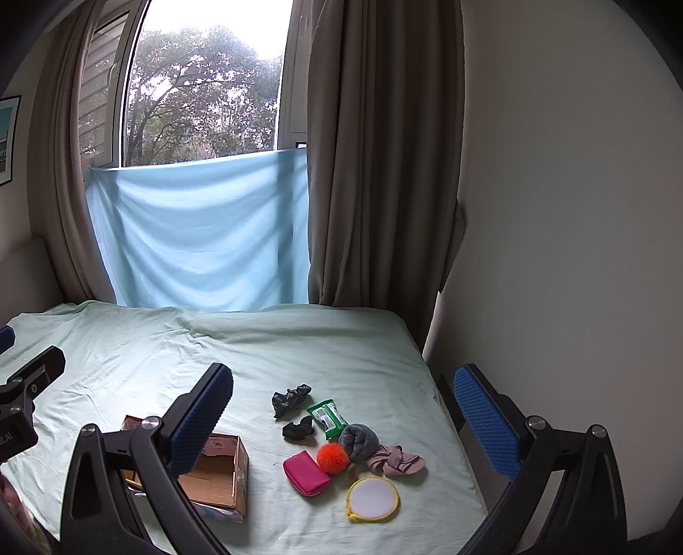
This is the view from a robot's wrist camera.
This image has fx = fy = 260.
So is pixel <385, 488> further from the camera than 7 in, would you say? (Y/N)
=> Y.
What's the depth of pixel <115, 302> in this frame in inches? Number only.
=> 42.9
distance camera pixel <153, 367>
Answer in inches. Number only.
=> 26.9
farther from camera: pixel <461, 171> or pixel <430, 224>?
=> pixel <430, 224>
